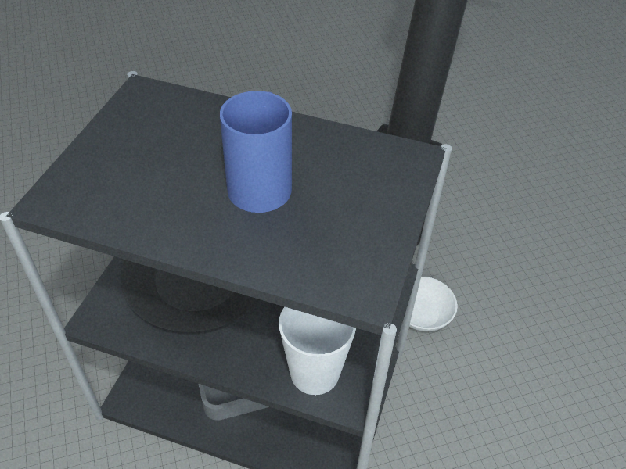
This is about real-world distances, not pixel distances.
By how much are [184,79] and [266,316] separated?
93.0 cm

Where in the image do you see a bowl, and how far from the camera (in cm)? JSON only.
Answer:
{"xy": [433, 306], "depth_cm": 121.0}

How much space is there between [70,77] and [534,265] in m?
1.168

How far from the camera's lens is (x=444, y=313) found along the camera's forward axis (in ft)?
3.914

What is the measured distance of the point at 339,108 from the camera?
158.8cm

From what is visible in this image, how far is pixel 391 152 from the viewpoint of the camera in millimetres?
792

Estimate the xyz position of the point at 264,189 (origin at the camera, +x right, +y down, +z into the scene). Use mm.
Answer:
(-51, -47, 696)

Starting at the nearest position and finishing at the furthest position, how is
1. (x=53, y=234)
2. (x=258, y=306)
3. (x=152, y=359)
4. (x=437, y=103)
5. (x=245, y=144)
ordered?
(x=245, y=144)
(x=53, y=234)
(x=152, y=359)
(x=258, y=306)
(x=437, y=103)

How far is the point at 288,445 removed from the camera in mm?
1019

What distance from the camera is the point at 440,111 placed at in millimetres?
1590

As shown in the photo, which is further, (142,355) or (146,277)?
(146,277)

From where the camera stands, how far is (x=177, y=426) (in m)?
1.034

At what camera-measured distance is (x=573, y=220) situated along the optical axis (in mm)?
1366

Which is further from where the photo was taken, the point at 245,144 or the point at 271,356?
the point at 271,356

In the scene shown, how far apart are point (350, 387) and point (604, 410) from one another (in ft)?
1.649

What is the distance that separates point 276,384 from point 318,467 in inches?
9.17

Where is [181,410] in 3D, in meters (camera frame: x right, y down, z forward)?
(-0.206, 0.277, 1.051)

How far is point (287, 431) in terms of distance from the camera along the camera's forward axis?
103.4cm
